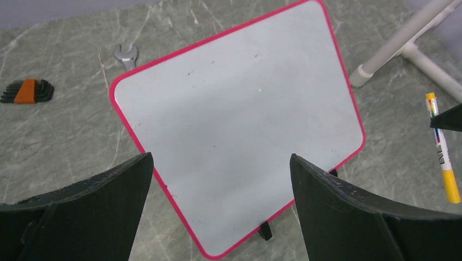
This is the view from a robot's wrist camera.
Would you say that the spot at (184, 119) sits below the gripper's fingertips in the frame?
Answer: No.
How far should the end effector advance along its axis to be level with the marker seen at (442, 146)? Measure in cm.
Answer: 9.6 cm.
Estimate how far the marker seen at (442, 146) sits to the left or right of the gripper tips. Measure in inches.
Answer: Right 10.9 in.
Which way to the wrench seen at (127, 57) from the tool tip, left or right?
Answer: Left.
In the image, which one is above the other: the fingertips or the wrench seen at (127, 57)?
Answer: The wrench seen at (127, 57).
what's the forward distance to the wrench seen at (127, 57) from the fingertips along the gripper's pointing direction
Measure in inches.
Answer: 13.2 in.
